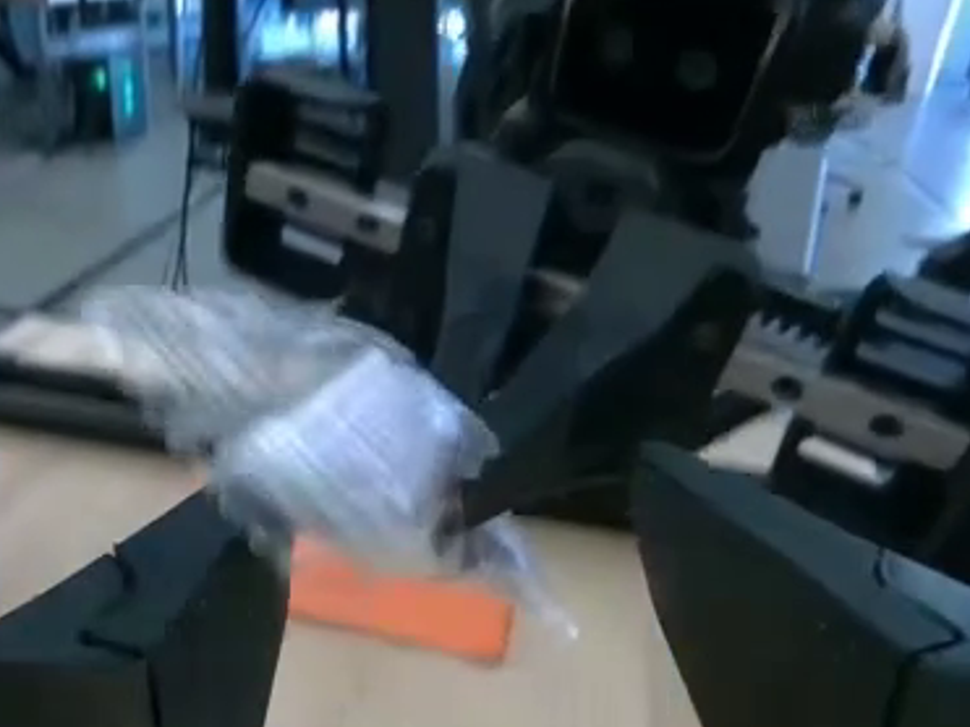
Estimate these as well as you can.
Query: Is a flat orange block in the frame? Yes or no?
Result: yes
